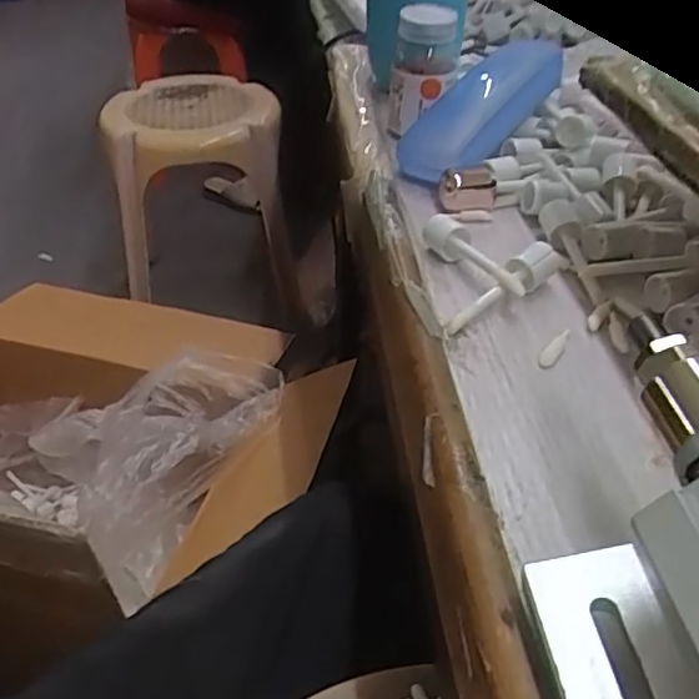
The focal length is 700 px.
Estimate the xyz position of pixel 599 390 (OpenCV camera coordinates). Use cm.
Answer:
(11.1, 1.8, 30.9)

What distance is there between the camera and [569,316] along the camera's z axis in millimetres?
355

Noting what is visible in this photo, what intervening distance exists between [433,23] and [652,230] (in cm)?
19.4

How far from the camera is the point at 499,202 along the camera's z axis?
429mm

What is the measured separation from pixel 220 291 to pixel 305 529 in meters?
1.330

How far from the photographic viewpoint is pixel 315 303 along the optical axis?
1.469 meters

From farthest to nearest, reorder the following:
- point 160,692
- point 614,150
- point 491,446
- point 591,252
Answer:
1. point 614,150
2. point 591,252
3. point 160,692
4. point 491,446

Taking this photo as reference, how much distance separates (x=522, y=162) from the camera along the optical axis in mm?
447

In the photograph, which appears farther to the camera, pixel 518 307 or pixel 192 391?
pixel 192 391

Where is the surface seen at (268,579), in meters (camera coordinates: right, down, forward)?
(-0.043, 0.124, 0.375)

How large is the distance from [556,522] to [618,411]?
0.062 m

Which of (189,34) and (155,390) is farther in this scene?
(189,34)

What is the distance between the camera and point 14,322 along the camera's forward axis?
46.79 inches

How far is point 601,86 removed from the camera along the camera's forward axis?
34.5 cm

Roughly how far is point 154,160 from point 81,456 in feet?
1.917

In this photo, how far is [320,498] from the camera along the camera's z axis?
414 mm

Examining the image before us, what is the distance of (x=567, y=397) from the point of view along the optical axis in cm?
30.9

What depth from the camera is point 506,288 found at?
35.7 cm

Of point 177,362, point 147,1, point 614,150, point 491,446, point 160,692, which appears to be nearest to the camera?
point 491,446

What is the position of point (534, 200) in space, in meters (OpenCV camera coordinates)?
(0.111, -0.089, 0.417)

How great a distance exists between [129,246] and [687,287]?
123.4 centimetres

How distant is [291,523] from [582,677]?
231 mm

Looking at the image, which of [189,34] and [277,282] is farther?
[189,34]
